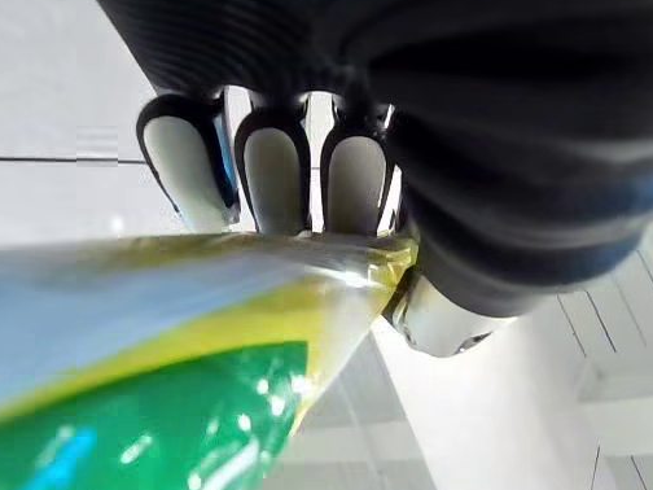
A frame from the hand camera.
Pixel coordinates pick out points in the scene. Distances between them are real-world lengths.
From point (301,248) to point (286,357) it is 3.3 centimeters.
In terms of distance to the camera, between point (276,154) and point (279,327) the larger belongs to point (276,154).
When point (540,246) and point (301,248) are compared by distance to the camera, the closer is point (540,246).
Taking depth into account, point (395,112) and point (279,327) are 4.7 centimeters apart.
Along the camera's viewing axis, point (395,112) is 7.7 centimeters out.
